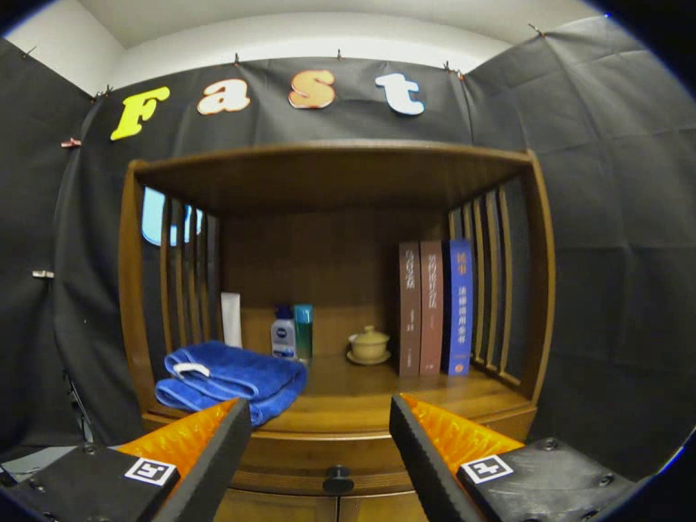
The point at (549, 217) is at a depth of 31.7 centimeters.
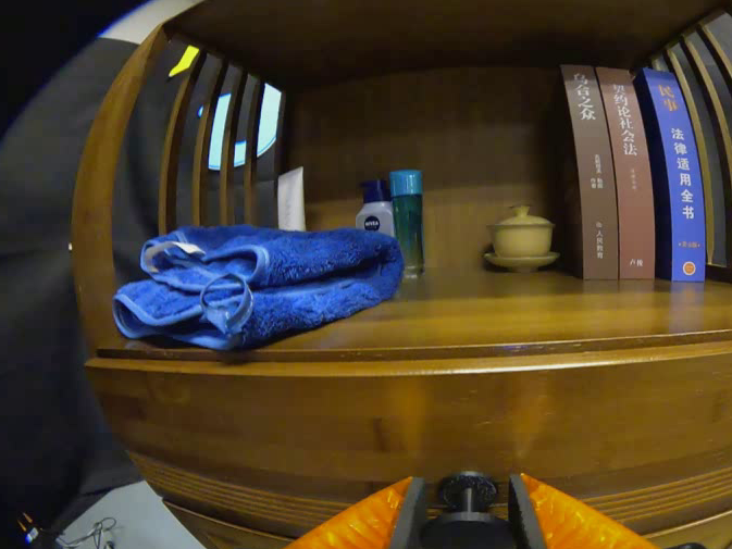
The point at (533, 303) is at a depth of 19.4 centimeters.
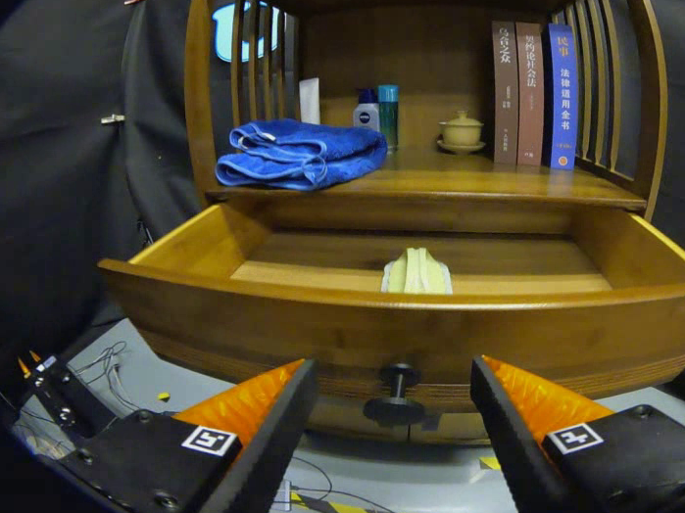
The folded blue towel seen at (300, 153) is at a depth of 35.6 centimeters.
